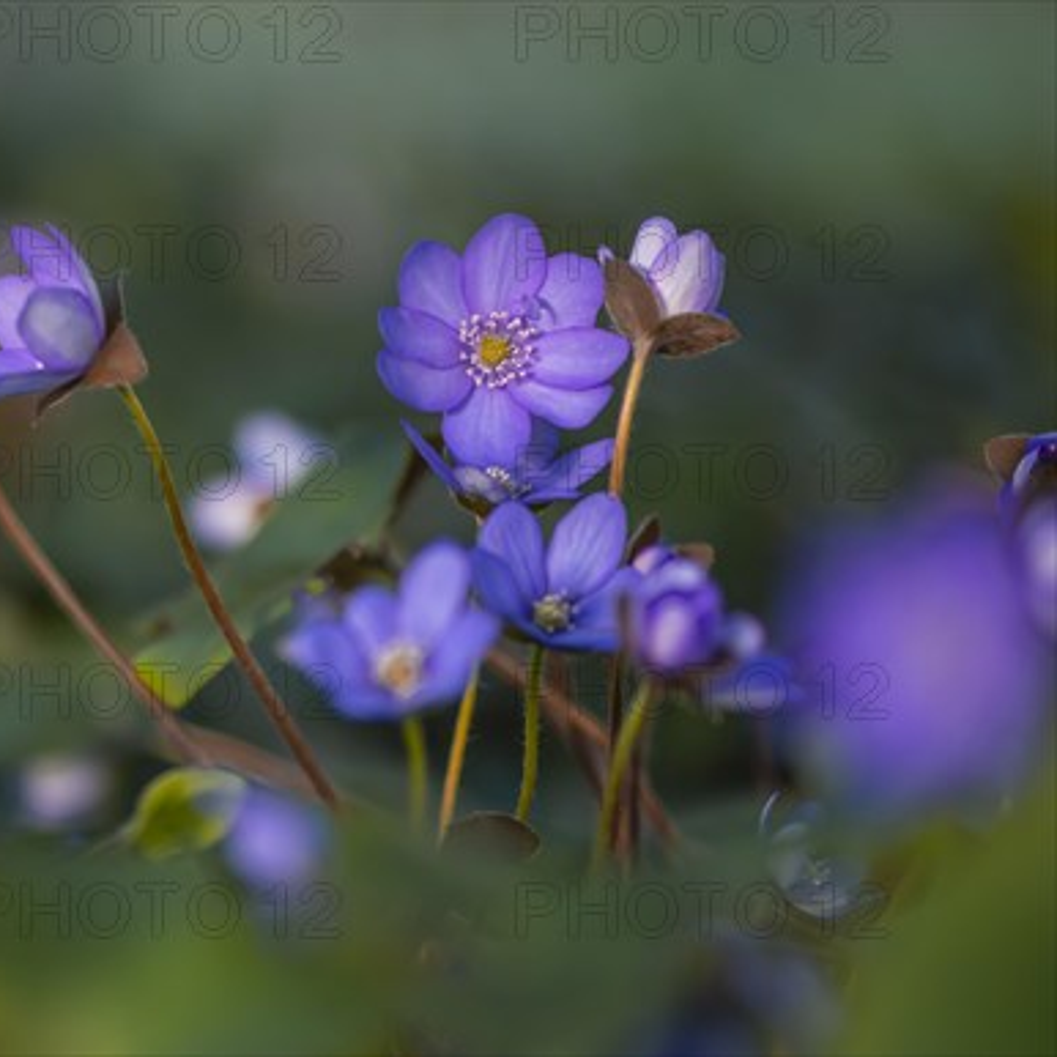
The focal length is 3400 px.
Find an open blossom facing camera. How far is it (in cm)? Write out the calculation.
Pixel: (499, 340)
Opposite edges: (379, 313), (612, 373)
Size in pixels = √((612 - 379)² + (373 - 313)²) = 241 px
True size ≈ 2.6 cm
Distance = focal length × true size / size in pixels = 3400 × 2.6 / 241 = 36.7 cm
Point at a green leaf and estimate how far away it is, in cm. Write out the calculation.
Pixel: (277, 562)
Opposite edges: (151, 685), (403, 439)
Size in pixels = √((403 - 151)² + (685 - 439)²) = 352 px
True size ≈ 4.1 cm
Distance = focal length × true size / size in pixels = 3400 × 4.1 / 352 = 39.6 cm
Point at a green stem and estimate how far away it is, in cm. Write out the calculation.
Pixel: (223, 612)
Opposite edges: (119, 387), (327, 803)
Size in pixels = √((327 - 119)² + (803 - 387)²) = 465 px
True size ≈ 4.7 cm
Distance = focal length × true size / size in pixels = 3400 × 4.7 / 465 = 34.4 cm
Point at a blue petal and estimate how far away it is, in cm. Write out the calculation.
Pixel: (587, 546)
Opposite edges: (562, 592), (612, 497)
Size in pixels = √((612 - 562)² + (592 - 497)²) = 107 px
True size ≈ 1.1 cm
Distance = focal length × true size / size in pixels = 3400 × 1.1 / 107 = 35.0 cm
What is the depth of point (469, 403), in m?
0.357
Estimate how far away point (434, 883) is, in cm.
28.8
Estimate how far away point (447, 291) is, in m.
0.369
